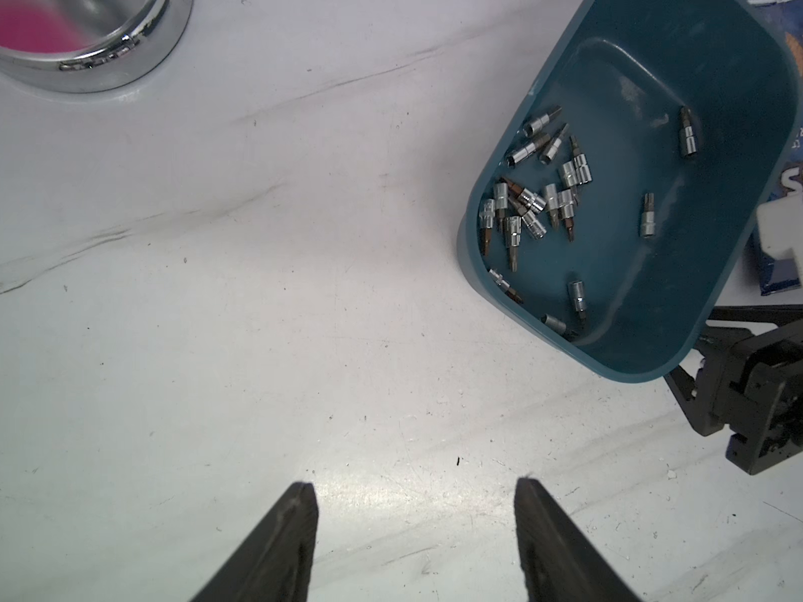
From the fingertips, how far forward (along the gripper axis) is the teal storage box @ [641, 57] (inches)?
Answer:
10.3 inches
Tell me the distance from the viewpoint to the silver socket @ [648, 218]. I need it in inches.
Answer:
10.7 inches
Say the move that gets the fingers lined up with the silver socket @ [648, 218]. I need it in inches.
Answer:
Right by 7.9 inches; up by 0.8 inches
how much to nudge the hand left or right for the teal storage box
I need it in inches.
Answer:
Right by 7.7 inches
